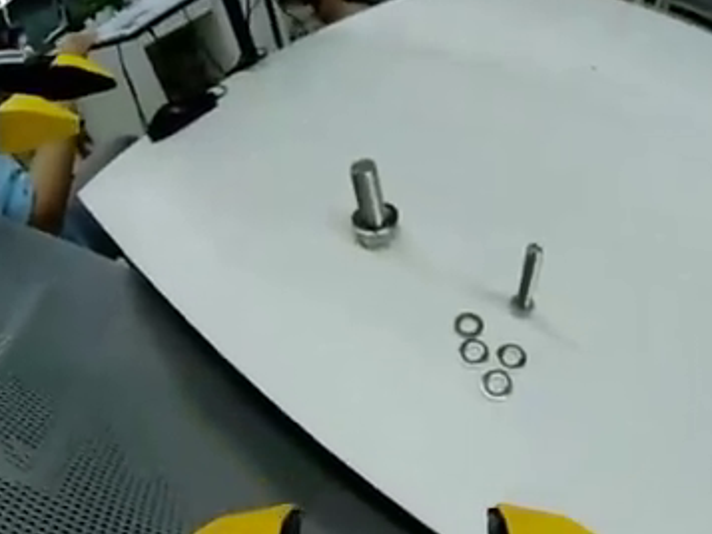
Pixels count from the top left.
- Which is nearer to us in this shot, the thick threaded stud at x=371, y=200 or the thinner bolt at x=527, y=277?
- the thinner bolt
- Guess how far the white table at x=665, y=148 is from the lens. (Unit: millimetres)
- 357 mm
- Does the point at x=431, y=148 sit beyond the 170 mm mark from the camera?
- yes
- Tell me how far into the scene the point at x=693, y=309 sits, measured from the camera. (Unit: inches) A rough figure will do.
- 9 in
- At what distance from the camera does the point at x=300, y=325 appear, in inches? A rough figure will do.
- 11 in
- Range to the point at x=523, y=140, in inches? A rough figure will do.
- 15 in
